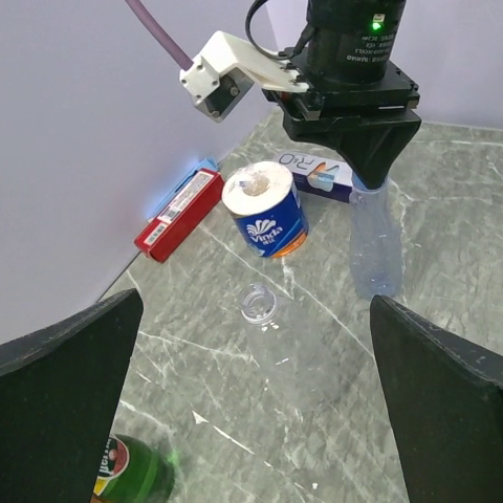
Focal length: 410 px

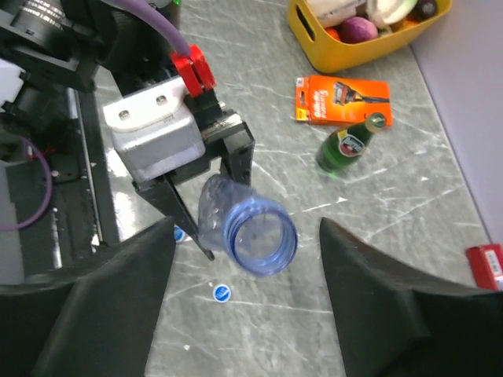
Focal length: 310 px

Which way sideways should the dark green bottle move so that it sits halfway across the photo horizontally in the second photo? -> left
